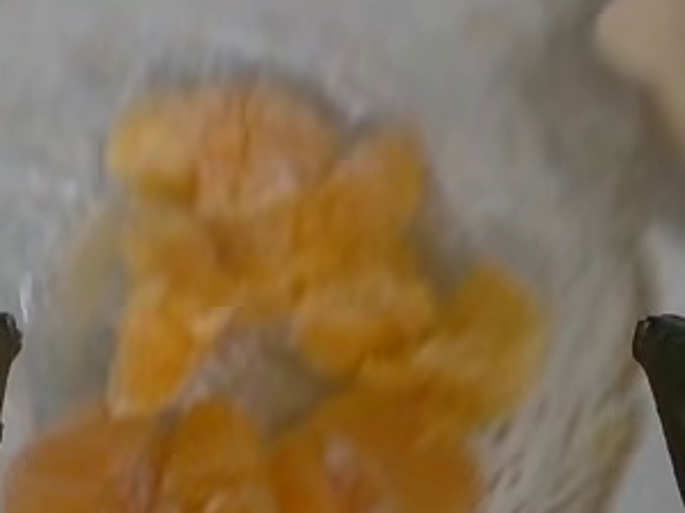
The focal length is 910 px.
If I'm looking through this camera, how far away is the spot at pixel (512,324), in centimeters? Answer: It's about 22.1 cm away.
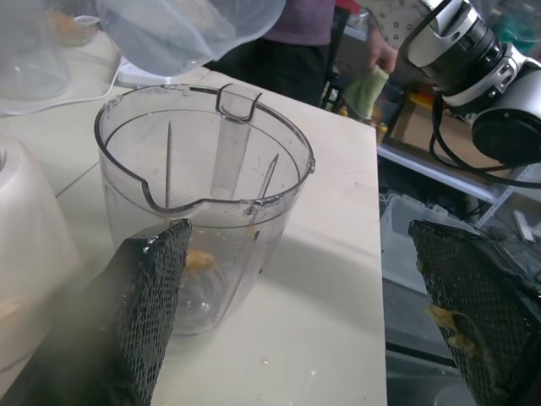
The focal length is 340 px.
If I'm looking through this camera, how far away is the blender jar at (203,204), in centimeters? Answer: It's about 15.3 cm away.
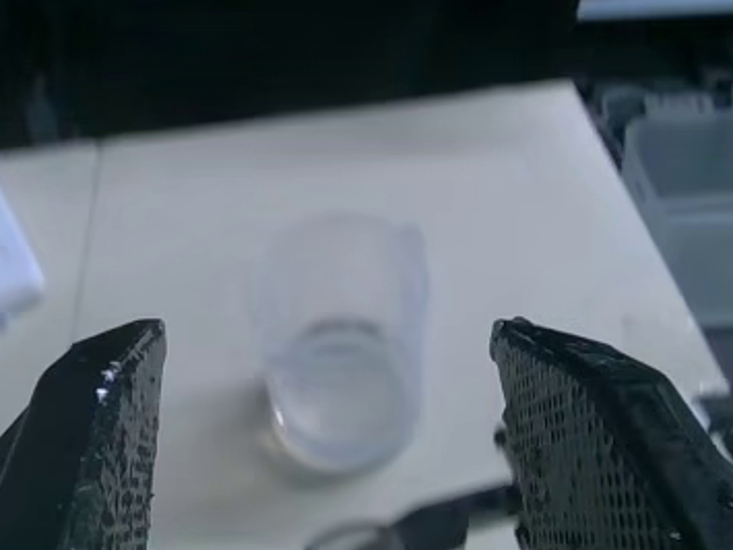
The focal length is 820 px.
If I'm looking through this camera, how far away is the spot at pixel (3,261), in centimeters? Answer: It's about 53.0 cm away.
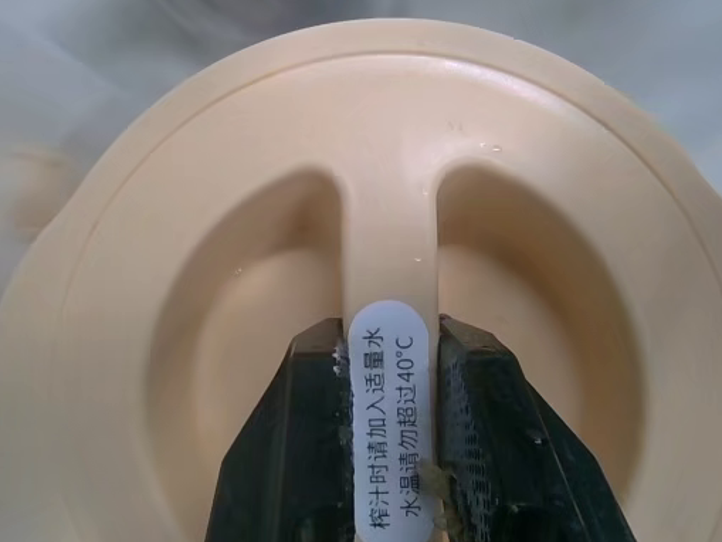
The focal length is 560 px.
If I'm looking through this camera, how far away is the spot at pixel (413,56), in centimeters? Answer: It's about 10.8 cm away.
